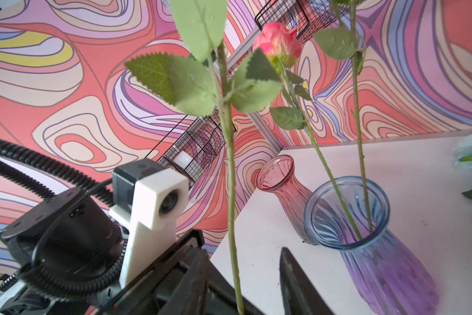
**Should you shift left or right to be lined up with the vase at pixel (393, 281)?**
Right.

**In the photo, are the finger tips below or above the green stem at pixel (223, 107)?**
Below.

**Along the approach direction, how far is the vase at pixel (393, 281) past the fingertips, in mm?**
75 millimetres.

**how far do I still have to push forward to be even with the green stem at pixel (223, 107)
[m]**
0.043 metres.

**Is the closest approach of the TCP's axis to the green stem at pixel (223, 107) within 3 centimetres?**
No.

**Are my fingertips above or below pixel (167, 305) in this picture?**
Above.

